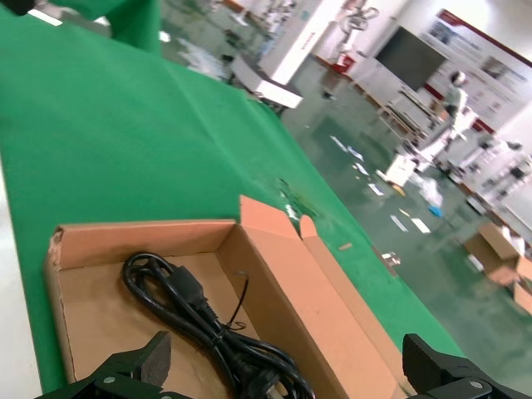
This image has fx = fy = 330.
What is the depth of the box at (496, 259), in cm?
343.4
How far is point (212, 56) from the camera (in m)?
3.219
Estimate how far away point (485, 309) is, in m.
2.891
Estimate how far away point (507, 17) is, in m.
4.820
